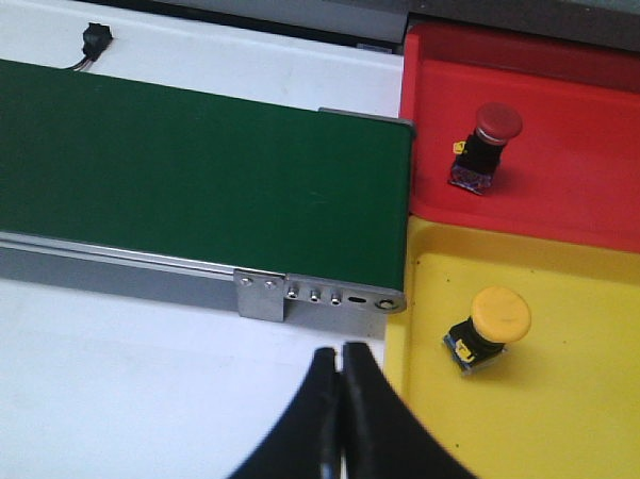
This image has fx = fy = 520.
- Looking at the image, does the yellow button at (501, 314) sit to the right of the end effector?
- yes
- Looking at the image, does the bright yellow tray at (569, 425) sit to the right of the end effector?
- yes
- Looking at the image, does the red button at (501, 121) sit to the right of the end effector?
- yes
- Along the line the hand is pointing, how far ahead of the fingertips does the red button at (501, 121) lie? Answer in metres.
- About 0.323 metres along the axis.
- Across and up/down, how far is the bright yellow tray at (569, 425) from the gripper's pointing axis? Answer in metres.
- The gripper should go 0.157 metres right and 0.177 metres down.
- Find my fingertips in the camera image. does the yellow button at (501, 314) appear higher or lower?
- The yellow button at (501, 314) is higher in the camera image.
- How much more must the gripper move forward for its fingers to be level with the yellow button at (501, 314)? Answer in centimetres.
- 19.4 centimetres along the approach axis.
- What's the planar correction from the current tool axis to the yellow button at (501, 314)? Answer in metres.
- The alignment correction needed for the yellow button at (501, 314) in the gripper's frame is 0.097 metres right and 0.086 metres down.
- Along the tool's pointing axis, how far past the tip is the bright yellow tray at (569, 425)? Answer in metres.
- 0.204 metres forward.
